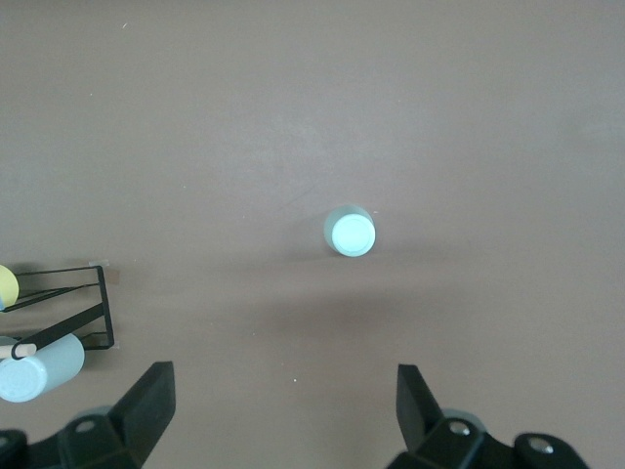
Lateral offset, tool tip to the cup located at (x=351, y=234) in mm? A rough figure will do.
Right 60mm

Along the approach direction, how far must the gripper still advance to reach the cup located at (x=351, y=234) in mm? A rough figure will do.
326mm

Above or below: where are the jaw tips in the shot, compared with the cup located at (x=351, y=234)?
Below

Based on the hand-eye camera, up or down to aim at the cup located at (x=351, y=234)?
Up

